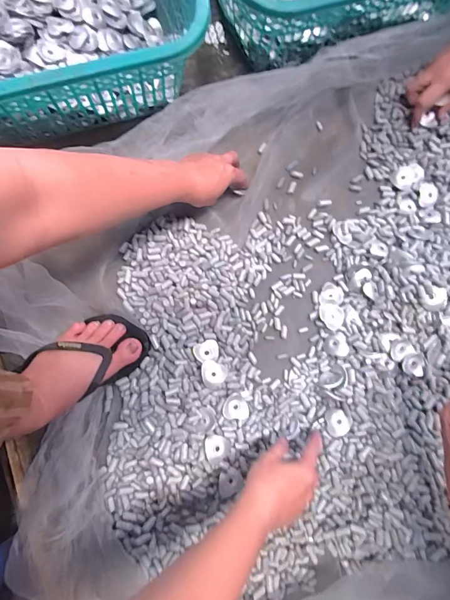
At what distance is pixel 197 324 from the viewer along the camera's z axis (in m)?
0.51

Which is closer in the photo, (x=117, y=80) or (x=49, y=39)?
(x=117, y=80)

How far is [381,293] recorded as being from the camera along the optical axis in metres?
0.52

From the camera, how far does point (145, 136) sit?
517mm

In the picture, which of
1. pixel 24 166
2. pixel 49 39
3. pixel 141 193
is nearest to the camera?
pixel 24 166

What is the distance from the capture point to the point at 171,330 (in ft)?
1.66

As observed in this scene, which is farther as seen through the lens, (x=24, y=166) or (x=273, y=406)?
(x=273, y=406)

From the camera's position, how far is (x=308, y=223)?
1.852 feet

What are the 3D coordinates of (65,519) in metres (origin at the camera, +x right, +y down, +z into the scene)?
(-0.184, 0.253, 0.410)

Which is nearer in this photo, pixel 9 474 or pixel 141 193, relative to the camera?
pixel 141 193

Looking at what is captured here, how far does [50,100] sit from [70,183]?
0.812ft

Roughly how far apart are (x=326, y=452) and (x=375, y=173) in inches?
17.16

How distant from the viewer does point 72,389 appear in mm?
451

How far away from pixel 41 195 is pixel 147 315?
0.838ft

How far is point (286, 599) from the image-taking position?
1.524 ft

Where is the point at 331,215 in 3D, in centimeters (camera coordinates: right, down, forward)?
(17.0, -13.4, 56.6)

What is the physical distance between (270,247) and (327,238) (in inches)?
3.63

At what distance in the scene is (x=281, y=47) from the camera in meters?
0.54

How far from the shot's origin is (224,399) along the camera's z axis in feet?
1.59

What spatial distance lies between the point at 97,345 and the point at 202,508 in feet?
0.86

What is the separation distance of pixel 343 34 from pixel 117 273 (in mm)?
502

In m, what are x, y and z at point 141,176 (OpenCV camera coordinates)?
(-0.086, -0.127, 0.366)

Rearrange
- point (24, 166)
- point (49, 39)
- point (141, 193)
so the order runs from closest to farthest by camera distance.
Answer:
point (24, 166) → point (141, 193) → point (49, 39)
